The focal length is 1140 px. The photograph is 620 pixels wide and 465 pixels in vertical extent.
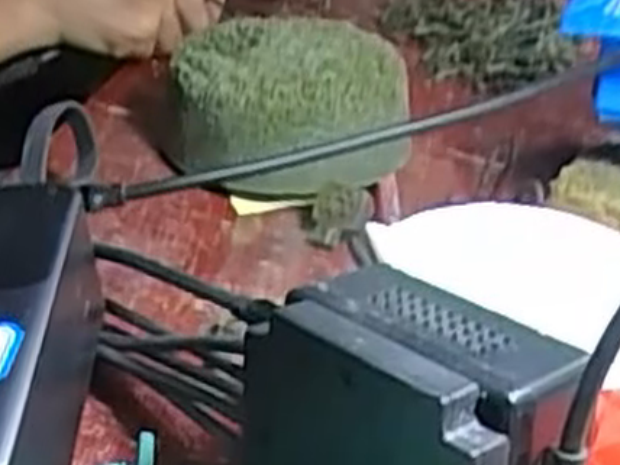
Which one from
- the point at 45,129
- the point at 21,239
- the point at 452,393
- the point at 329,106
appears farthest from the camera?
the point at 329,106

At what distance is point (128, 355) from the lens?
0.361 meters

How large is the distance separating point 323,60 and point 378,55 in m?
0.025

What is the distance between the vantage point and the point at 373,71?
50.7 centimetres

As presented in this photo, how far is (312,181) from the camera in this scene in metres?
0.487

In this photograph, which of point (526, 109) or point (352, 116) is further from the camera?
point (526, 109)

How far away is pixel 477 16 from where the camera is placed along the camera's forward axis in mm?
728

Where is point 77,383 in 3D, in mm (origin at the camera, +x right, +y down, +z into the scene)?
(-76, 49, 368)

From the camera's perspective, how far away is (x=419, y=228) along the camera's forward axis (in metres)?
0.385

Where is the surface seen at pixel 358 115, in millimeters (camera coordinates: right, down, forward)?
(21, -50, 496)

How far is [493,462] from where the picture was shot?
0.831ft

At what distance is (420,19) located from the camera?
723 millimetres

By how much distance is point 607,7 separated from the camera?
1.475 feet

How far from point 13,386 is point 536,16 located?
0.514m

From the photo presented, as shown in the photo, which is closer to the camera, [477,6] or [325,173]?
[325,173]

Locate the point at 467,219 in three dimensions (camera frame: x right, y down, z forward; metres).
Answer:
(0.054, -0.004, 0.393)

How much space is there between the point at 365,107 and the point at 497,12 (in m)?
0.271

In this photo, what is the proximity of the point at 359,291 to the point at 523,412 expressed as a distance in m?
0.058

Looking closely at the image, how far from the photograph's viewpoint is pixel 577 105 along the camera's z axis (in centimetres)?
63.1

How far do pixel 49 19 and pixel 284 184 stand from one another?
0.154 m

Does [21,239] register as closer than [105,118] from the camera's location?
Yes

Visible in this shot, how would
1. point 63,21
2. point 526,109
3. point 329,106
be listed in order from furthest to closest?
point 526,109 > point 63,21 > point 329,106

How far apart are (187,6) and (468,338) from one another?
327mm
